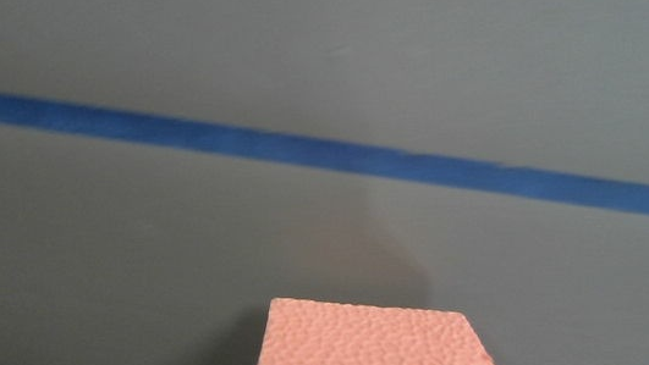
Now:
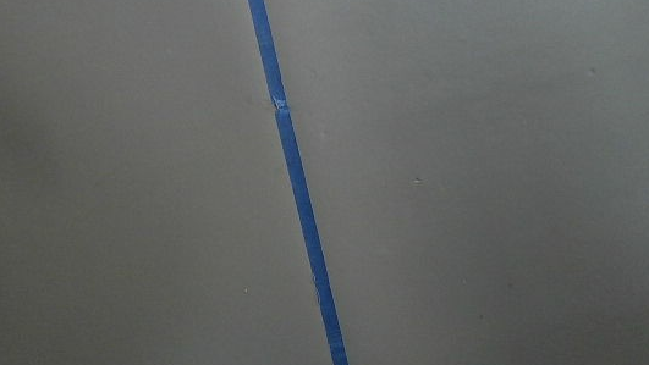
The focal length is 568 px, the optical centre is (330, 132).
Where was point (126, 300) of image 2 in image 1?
out of view
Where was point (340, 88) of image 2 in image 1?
out of view
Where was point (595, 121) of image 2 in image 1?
out of view
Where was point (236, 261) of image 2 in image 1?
out of view
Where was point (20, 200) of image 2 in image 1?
out of view
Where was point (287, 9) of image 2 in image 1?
out of view
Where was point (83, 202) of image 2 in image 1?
out of view
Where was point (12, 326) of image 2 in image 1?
out of view
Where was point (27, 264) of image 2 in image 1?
out of view
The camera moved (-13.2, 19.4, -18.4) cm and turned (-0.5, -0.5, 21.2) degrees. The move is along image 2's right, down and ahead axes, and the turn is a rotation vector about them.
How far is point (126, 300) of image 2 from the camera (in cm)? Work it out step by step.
Same point in image 1: out of view, so can't triangulate
Depth ≈ 37.0 cm
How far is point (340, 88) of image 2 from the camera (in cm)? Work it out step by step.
Same point in image 1: out of view, so can't triangulate
Depth ≈ 36.7 cm
